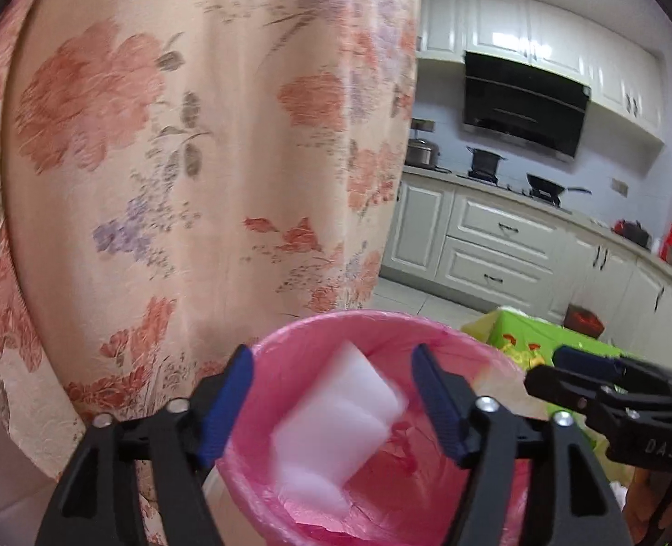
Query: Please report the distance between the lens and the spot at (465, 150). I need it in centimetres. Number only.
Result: 185.6
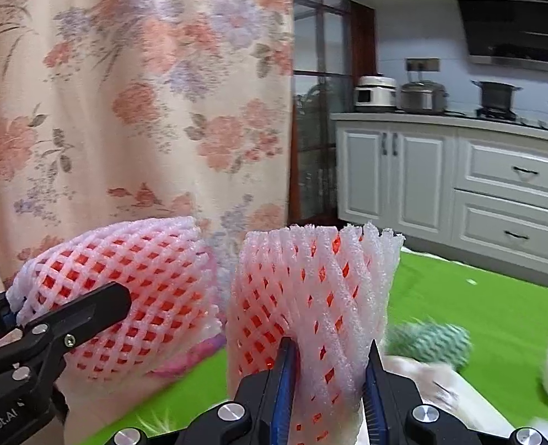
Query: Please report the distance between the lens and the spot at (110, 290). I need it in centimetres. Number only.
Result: 13.8
